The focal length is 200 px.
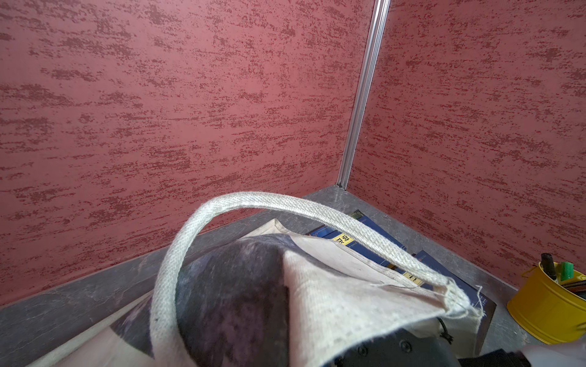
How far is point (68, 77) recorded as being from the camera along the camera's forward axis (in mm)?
308

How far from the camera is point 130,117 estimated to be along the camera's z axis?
0.373 metres

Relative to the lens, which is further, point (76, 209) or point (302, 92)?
point (302, 92)

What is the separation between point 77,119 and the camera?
0.332 metres

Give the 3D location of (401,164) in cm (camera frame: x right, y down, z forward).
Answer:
(39.5, -5.7, 73.3)

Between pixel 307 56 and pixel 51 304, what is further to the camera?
pixel 307 56

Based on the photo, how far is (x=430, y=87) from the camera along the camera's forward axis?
2.046ft

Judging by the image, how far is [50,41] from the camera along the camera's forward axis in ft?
0.935

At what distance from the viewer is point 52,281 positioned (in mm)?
401

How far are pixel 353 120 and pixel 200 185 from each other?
605 mm

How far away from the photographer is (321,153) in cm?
77.4

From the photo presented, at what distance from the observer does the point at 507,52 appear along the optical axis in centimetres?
49.3

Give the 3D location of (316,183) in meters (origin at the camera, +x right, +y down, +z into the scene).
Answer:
(0.104, 0.008, 0.828)

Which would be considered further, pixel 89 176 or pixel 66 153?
pixel 89 176

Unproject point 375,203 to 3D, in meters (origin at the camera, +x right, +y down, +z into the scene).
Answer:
(0.347, 0.084, 0.845)

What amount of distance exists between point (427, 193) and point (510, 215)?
19.8 cm

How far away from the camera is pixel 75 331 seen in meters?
0.330

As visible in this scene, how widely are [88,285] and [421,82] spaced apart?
95.7cm

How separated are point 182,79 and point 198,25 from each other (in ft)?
0.311

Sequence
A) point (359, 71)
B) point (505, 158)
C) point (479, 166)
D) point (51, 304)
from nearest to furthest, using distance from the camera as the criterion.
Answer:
point (51, 304) → point (505, 158) → point (479, 166) → point (359, 71)

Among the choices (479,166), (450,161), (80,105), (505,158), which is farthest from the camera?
(450,161)

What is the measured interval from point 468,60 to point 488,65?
1.84 inches

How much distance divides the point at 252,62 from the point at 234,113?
0.115m
